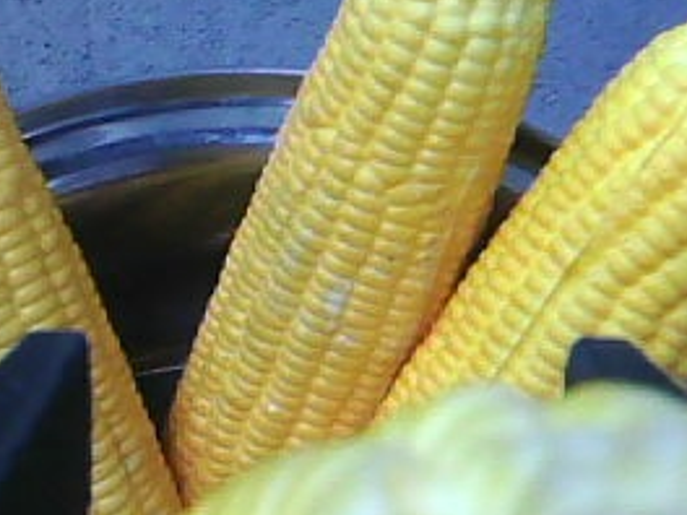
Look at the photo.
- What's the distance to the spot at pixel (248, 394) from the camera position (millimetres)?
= 277
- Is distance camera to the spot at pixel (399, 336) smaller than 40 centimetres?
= yep
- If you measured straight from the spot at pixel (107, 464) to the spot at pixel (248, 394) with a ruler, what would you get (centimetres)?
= 3.2
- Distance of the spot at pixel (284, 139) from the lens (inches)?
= 10.4
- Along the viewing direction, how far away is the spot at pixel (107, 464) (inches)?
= 10.4
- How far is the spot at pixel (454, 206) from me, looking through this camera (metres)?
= 0.251
